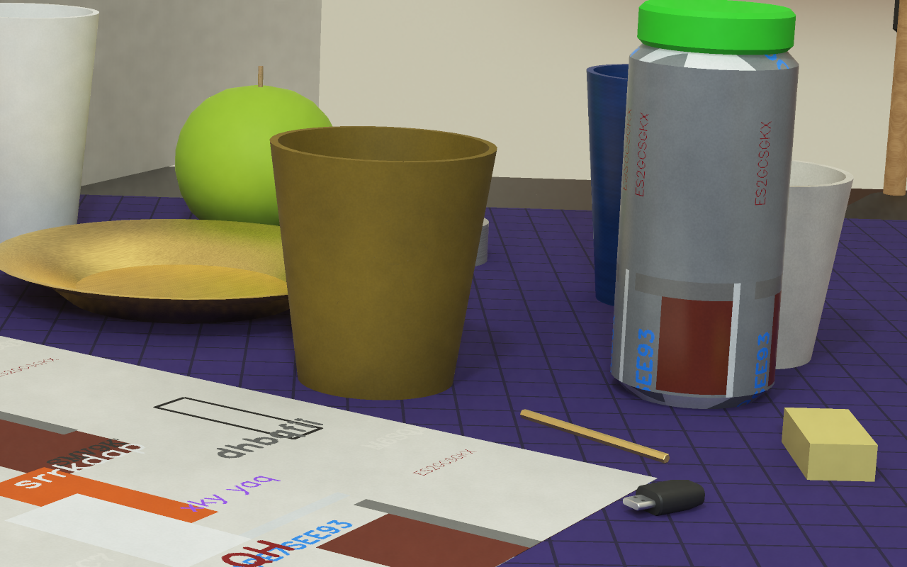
Report the depth value at the jar at pixel (704,202). No need to be exact.
Answer: approximately 30 inches
The cup at pixel (379,254) is how far from the camera? No need to be exact.
Answer: approximately 30 inches
dist the jar at pixel (704,202) to the block at pixel (829,444)? No need to be exact.
Answer: approximately 4 inches
